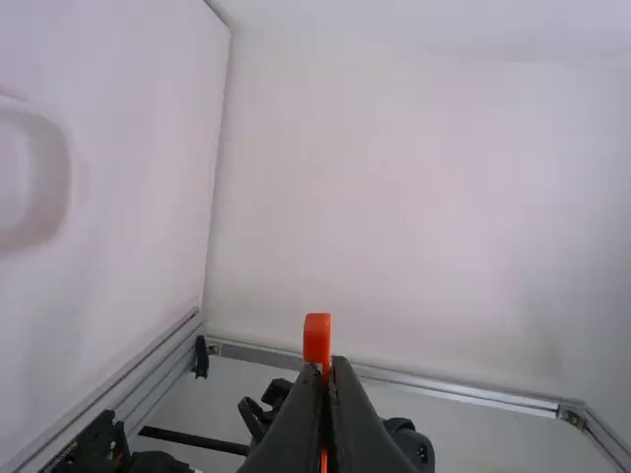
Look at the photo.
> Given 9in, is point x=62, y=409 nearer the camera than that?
Nope
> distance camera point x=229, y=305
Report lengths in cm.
102cm, roughly.
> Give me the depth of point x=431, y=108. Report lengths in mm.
The depth is 913mm.
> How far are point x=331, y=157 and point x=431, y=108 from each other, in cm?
Approximately 26cm.
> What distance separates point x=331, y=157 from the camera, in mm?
That's 946mm.
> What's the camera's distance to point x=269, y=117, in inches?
Point x=269, y=117 sits about 37in away.
